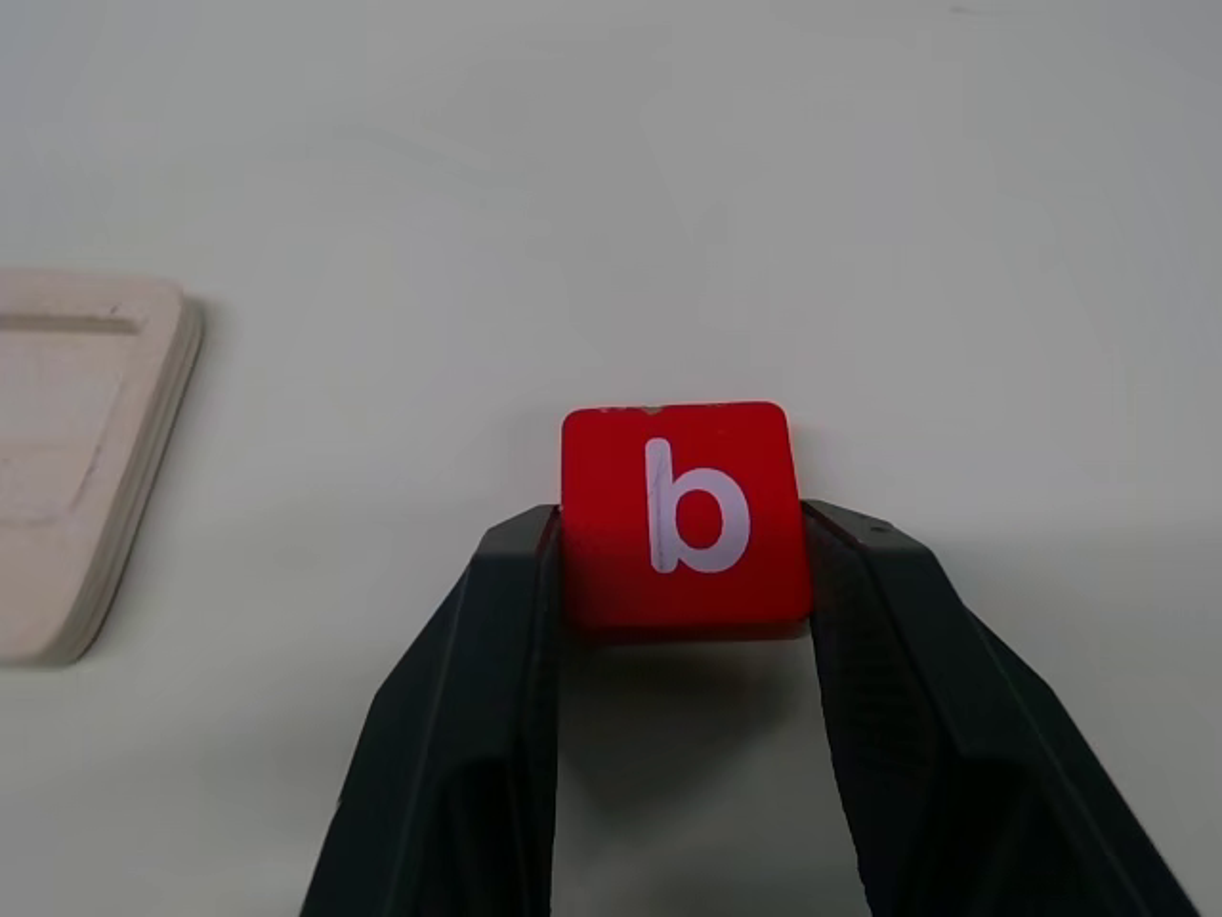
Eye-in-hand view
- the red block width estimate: 3 cm
